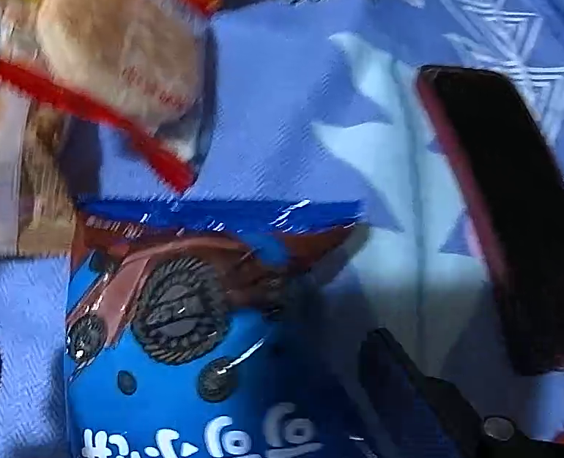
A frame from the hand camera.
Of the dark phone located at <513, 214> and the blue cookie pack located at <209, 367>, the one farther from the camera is the dark phone.
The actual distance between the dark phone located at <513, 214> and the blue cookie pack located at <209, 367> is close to 16.3 cm.
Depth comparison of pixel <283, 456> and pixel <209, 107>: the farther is pixel <209, 107>.
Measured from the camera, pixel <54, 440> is 12.0 cm away.
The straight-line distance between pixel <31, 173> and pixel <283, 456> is 11.2 cm.
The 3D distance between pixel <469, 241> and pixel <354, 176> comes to 6.3 cm.
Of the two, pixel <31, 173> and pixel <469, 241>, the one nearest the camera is pixel <31, 173>.
